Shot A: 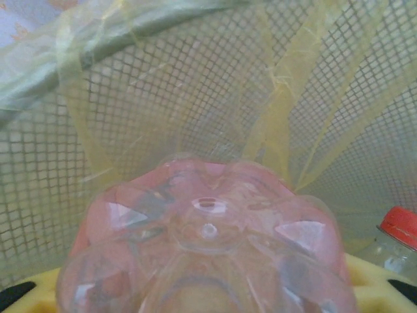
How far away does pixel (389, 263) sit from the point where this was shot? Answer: 0.157 m.
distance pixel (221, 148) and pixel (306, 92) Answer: 0.053 m.
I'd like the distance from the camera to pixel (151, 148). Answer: 0.118 m.
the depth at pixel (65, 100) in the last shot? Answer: 0.080 m.
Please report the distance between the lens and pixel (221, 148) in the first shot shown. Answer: 0.148 m.
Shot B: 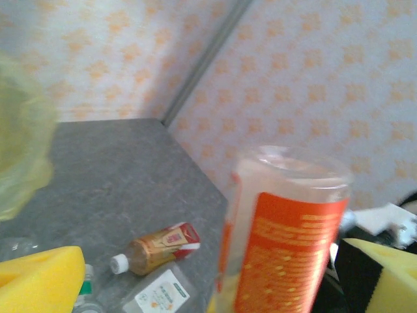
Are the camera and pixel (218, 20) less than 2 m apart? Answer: Yes.
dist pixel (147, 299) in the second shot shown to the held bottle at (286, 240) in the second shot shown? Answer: 0.373 m.
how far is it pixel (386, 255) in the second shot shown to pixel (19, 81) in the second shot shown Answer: 0.316 m.
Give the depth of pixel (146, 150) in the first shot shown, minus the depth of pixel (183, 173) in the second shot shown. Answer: -0.677 m.
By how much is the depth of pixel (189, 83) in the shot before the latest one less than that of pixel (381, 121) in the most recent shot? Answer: 0.521 m.
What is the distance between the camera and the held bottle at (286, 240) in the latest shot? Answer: 0.116 m.
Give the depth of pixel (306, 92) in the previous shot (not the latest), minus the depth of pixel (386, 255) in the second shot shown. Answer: 0.048 m.
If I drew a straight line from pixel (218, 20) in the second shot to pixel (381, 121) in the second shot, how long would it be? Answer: 0.529 m.
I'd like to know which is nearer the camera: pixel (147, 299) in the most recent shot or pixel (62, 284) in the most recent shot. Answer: Pixel (62, 284) in the most recent shot.
